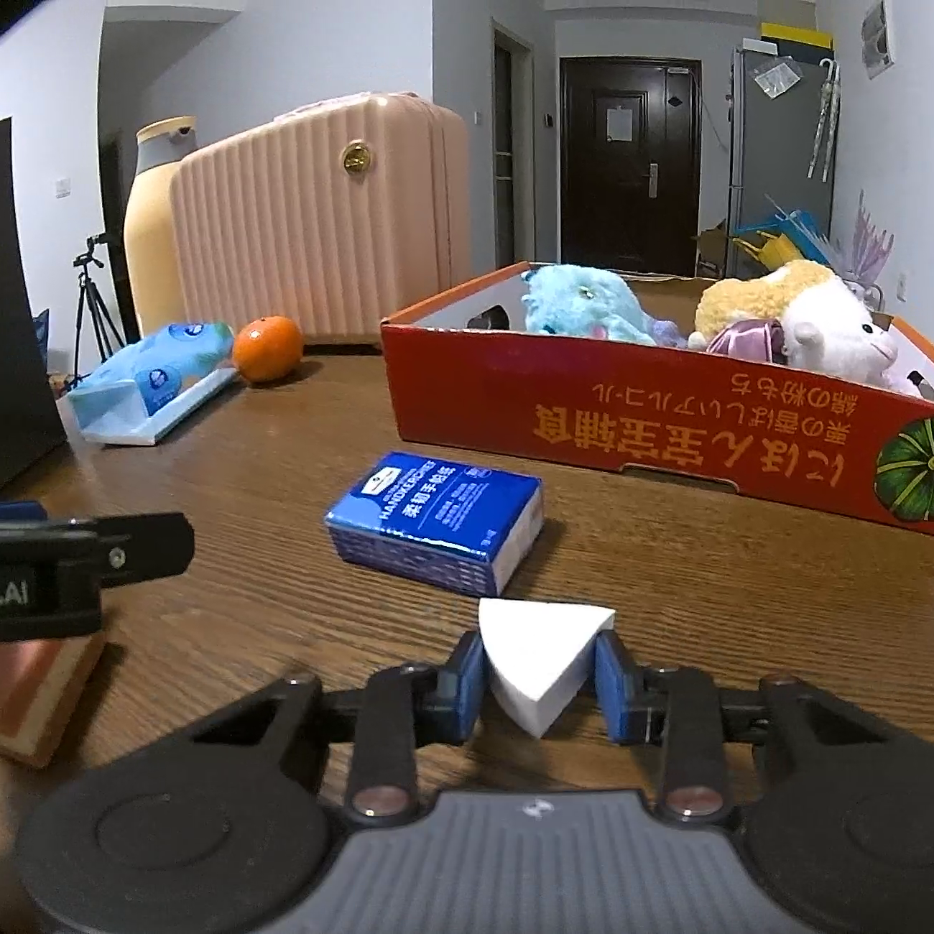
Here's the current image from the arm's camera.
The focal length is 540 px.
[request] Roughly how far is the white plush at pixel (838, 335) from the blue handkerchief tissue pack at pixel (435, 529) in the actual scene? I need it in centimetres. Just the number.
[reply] 21.6
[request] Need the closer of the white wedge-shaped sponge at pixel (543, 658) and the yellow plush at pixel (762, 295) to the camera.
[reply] white wedge-shaped sponge
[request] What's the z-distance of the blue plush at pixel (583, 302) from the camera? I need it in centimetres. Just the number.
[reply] 25.5
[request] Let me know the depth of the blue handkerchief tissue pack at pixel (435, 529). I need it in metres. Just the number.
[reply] 0.192
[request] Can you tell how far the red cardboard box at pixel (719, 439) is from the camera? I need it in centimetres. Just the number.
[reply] 23.9
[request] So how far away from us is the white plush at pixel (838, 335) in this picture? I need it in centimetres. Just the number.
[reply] 23.1
